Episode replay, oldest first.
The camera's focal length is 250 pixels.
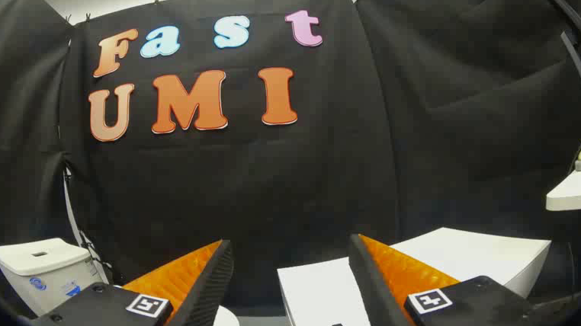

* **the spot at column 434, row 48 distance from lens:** 78.5 cm
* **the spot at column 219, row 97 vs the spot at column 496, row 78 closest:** the spot at column 496, row 78
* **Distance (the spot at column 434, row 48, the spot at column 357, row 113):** 50.4 cm
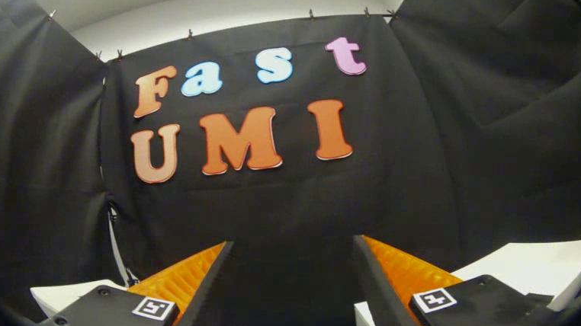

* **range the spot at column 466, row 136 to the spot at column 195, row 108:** 123.2 cm
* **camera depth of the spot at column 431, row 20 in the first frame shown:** 73.8 cm
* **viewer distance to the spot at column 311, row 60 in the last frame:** 110.0 cm
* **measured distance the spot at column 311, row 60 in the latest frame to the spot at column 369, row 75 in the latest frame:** 30.0 cm
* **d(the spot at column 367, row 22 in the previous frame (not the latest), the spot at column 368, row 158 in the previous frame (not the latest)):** 87.1 cm
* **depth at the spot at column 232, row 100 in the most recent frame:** 105.7 cm
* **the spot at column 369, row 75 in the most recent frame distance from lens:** 108.9 cm
